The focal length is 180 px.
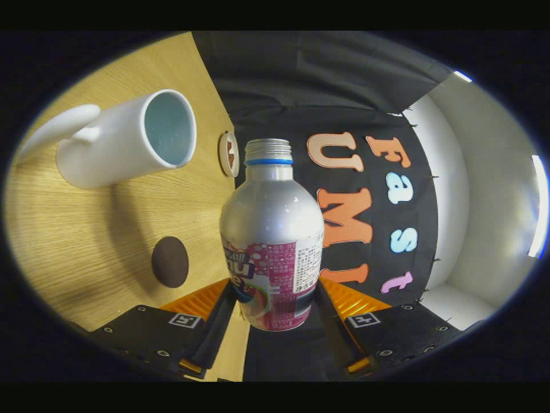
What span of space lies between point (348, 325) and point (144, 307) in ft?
0.35

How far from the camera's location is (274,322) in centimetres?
11.1

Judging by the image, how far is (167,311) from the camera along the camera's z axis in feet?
0.22

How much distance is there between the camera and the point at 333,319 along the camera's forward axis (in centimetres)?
8.0

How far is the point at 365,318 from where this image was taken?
0.07 m

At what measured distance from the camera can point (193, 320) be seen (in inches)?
2.58

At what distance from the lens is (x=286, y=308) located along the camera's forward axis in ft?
0.36

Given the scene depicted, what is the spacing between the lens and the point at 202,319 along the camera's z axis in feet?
0.23

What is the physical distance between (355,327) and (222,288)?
96 mm

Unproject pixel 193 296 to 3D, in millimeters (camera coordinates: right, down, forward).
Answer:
(-54, 68, 100)

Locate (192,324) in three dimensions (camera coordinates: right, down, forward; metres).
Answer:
(-0.038, 0.063, 0.061)

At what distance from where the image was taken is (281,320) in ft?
0.36

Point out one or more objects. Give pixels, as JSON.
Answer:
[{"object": "dark round coaster", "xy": [169, 261]}]
